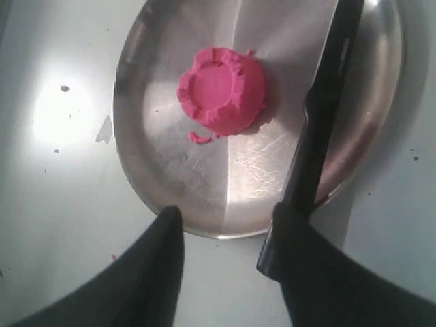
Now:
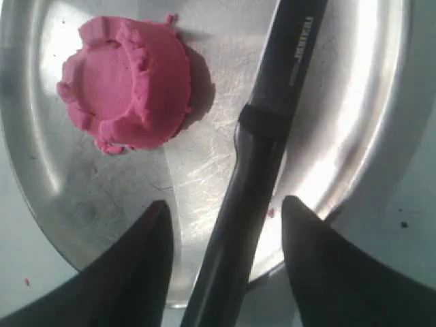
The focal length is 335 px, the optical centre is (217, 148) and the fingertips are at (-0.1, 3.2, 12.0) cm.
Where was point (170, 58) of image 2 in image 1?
[254, 72]
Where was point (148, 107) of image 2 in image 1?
[241, 99]
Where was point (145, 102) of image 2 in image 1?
[240, 94]
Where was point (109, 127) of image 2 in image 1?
[213, 112]
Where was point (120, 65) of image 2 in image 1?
[222, 76]
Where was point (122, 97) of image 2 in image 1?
[222, 95]
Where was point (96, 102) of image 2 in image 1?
[202, 100]
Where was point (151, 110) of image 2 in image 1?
[242, 101]
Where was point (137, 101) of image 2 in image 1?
[235, 94]
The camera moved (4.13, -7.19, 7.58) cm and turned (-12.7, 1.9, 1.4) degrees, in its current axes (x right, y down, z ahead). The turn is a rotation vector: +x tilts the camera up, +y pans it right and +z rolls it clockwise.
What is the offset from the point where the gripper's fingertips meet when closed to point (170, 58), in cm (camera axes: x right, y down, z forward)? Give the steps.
In image 1: (254, 72)
Lens distortion: small
Corrected for the turn = (254, 72) rotated by (12.7, -1.9, -1.4) degrees = (242, -12)
Disparity in x = 242 - 170 = 72 px
Pixels from centre = 242 - 217 = 25 px
Depth = (focal length * move right - pixels from centre * move ahead) / disparity = (335 * 4.13 - 25 * 7.58) / 72 = (1383.55 - 189.5) / 72 = 1194.05 / 72 = 16.6 cm
Right of the camera = (x - centre x) * depth / focal length = (170 - 217) * 16.6 / 335 = -2.3 cm
Down from the camera = (y - centre y) * depth / focal length = (58 - 148) * 16.6 / 335 = -4.5 cm
Offset = (right, down, depth) - fingertips = (-2.3, -4.5, 16.6) - (-0.1, 3.2, 12.0) = (-2.2, -7.7, 4.6) cm
If I closed now, would that point be between the fingertips? no
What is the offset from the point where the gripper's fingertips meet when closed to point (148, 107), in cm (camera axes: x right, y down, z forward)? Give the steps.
In image 1: (241, 99)
Lens distortion: small
Corrected for the turn = (241, 99) rotated by (12.7, -1.9, -1.4) degrees = (229, 19)
Disparity in y = 19 - 107 = -88 px
Pixels from centre = 19 - 148 = -129 px
Depth = (focal length * move down - pixels from centre * move ahead) / disparity = (335 * (-7.19) - (-129) * 7.58) / (-88) = (-2408.65 - (-977.82)) / (-88) = -1430.83 / (-88) = 16.3 cm
Right of the camera = (x - centre x) * depth / focal length = (148 - 217) * 16.3 / 335 = -3.4 cm
Down from the camera = (y - centre y) * depth / focal length = (107 - 148) * 16.3 / 335 = -2.0 cm
Offset = (right, down, depth) - fingertips = (-3.4, -2.0, 16.3) - (-0.1, 3.2, 12.0) = (-3.3, -5.2, 4.3) cm
If I closed now, would that point be between the fingertips? no
